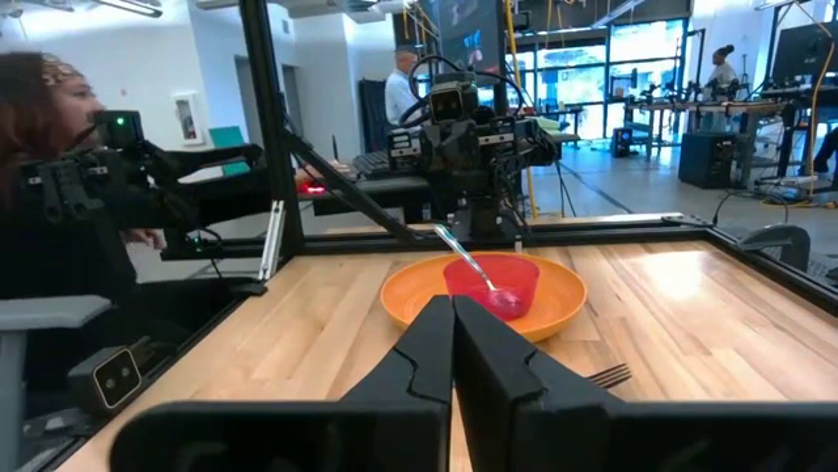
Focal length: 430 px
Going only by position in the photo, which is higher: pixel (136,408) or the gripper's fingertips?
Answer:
The gripper's fingertips
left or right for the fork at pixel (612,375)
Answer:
Right
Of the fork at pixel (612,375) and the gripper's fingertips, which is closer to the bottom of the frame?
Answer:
The fork at pixel (612,375)
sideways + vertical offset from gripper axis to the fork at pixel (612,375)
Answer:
Right 170 mm, down 197 mm
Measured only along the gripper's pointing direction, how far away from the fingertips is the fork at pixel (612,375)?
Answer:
225 mm
